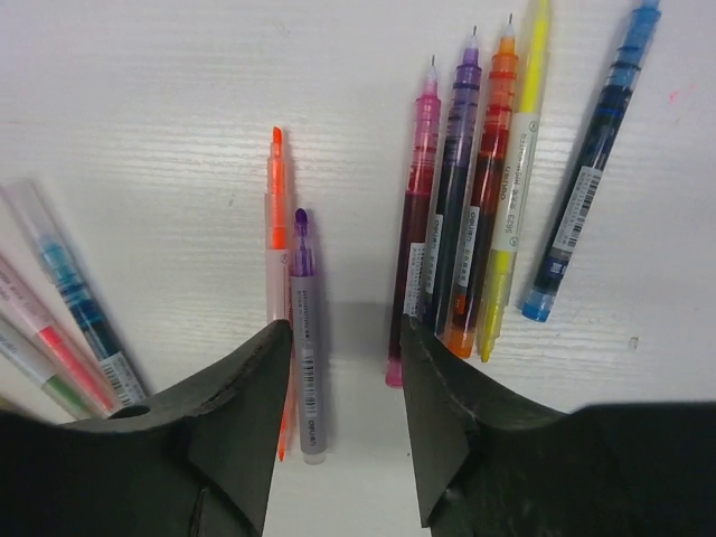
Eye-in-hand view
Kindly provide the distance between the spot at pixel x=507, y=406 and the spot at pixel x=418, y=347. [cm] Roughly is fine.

~4 centimetres

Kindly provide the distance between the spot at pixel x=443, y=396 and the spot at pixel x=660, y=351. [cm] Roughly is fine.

~13 centimetres

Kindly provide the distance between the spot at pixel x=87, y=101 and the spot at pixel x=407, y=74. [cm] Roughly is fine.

~13 centimetres

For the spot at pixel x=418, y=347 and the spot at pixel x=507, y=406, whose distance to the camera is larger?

the spot at pixel x=418, y=347

